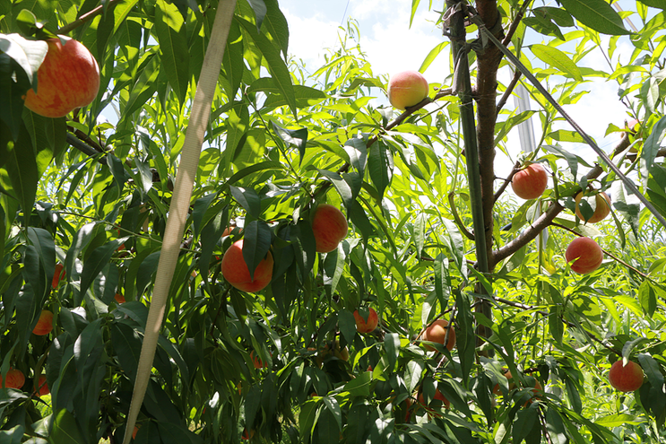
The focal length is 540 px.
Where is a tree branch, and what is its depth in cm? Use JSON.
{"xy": [528, 233], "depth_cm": 114.4}
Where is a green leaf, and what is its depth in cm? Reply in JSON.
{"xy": [272, 63], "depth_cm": 62.4}
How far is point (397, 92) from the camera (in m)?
1.027
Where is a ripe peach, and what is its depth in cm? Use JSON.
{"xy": [64, 80], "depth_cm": 54.0}
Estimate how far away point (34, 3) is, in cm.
57.7
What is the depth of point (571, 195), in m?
1.116
